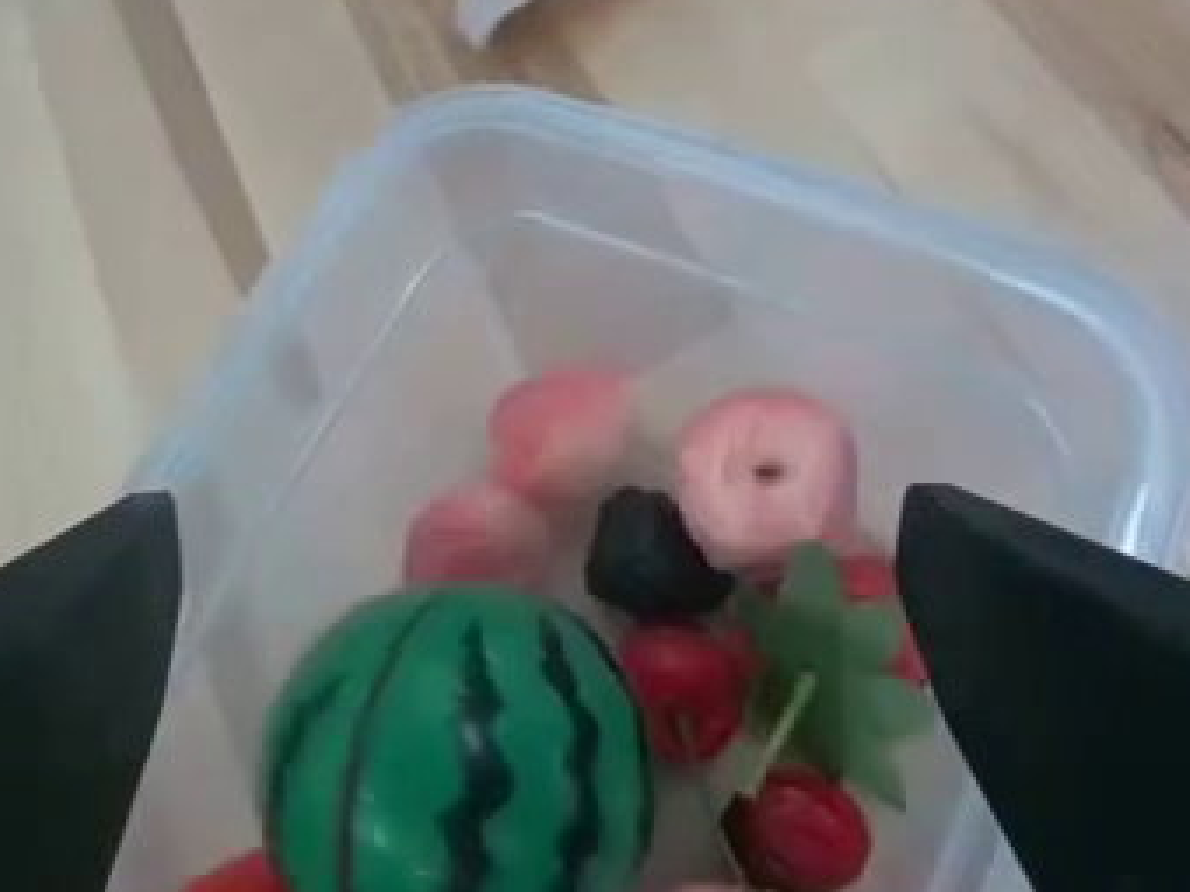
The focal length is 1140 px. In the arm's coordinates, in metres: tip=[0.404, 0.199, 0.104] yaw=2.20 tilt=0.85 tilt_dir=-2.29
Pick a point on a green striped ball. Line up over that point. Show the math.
Green striped ball: pixel (456, 778)
Spot straight below the gripper: (629, 685)
Error right in the picture ≈ -0.020 m
Error up in the picture ≈ -0.017 m
Picture right, in the arm's axes = (cos(yaw), sin(yaw)) = (cos(2.20), sin(2.20)) = (-0.589, 0.808)
Picture up, in the arm's axes = (-sin(yaw), cos(yaw)) = (-0.808, -0.589)
Move = error right * picture right + error up * picture up = -0.020 * (-0.589, 0.808) + (-0.017) * (-0.808, -0.589) = (0.026, -0.006) m
New position = tip + move = (0.404, 0.199) + (0.026, -0.006) = (0.430, 0.193) m
Length of the move = sqrt(0.026^2 + (-0.006)^2) = 0.027 m
Lined up before moving (within 0.02 m)? 0.027 >= 0.02, so no
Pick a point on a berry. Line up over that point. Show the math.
Berry: pixel (768, 449)
Spot straight below the gripper: (629, 685)
Error right in the picture ≈ 0.025 m
Error up in the picture ≈ 0.031 m
Picture right, in the arm's axes = (cos(yaw), sin(yaw)) = (cos(2.20), sin(2.20)) = (-0.589, 0.808)
Picture up, in the arm's axes = (-sin(yaw), cos(yaw)) = (-0.808, -0.589)
Move = error right * picture right + error up * picture up = 0.025 * (-0.589, 0.808) + 0.031 * (-0.808, -0.589) = (-0.040, 0.002) m
New position = tip + move = (0.404, 0.199) + (-0.040, 0.002) = (0.364, 0.201) m
Length of the move = sqrt((-0.040)^2 + 0.002^2) = 0.040 m
Lined up before moving (within 0.02 m)? 0.040 >= 0.02, so no
